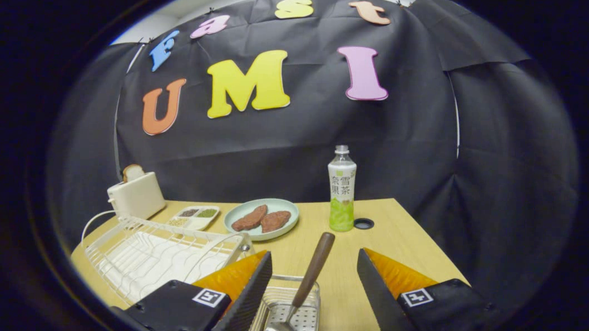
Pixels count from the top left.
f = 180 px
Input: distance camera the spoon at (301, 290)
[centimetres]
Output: 11.4
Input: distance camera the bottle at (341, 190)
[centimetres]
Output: 34.3
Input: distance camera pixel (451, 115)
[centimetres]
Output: 50.3
